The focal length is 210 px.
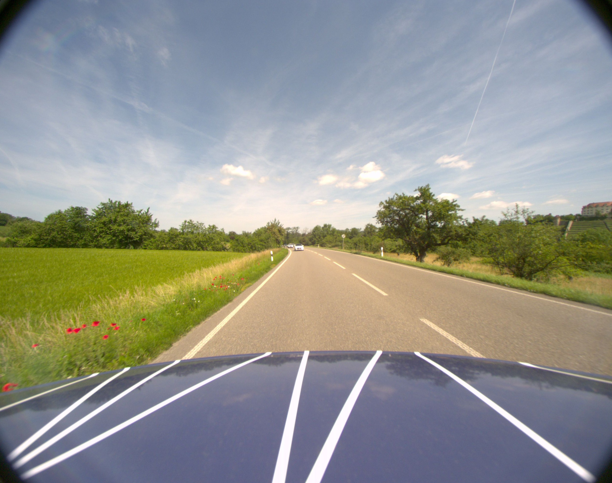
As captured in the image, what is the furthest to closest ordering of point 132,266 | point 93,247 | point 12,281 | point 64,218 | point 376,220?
point 93,247 → point 64,218 → point 376,220 → point 132,266 → point 12,281

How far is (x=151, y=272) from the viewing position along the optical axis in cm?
1519

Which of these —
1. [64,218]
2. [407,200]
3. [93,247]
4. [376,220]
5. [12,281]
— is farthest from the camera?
[93,247]

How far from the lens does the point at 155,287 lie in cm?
1118

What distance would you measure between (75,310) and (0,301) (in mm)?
3664

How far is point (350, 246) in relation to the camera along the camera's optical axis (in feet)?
236

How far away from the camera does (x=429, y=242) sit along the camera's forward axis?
20244 mm

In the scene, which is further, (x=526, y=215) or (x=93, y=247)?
(x=93, y=247)

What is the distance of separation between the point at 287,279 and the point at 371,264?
7.27m

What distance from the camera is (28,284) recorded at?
10525mm

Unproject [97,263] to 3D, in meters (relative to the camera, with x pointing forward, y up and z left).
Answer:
(18.36, -1.67, 17.88)

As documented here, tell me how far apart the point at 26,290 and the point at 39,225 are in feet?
122

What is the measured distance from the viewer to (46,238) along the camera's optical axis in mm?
33752

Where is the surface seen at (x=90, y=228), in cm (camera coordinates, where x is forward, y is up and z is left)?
(3739, 269, 3773)

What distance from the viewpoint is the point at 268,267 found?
1350cm

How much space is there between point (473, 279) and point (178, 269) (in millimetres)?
18589

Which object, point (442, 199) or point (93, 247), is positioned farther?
point (93, 247)

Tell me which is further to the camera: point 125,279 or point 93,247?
point 93,247

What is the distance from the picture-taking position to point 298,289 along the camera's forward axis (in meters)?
7.67

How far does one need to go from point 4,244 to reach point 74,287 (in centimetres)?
4120

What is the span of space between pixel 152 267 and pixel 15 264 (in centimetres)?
949

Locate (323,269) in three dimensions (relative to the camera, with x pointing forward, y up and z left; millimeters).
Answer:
(12744, -1512, -954)

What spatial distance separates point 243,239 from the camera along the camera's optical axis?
50.4 m
